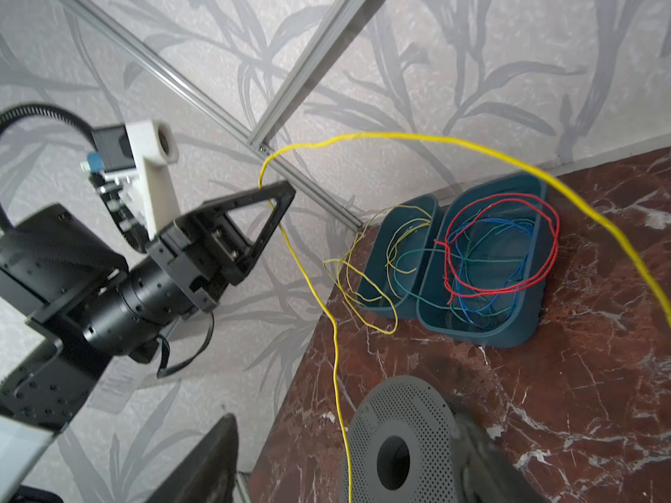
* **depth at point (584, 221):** 39.9 centimetres
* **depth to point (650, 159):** 37.3 centimetres
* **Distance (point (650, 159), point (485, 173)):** 24.1 centimetres
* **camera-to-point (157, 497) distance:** 6.4 centimetres
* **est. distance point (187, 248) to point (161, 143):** 8.0 centimetres
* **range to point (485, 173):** 59.0 centimetres
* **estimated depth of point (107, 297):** 25.3 centimetres
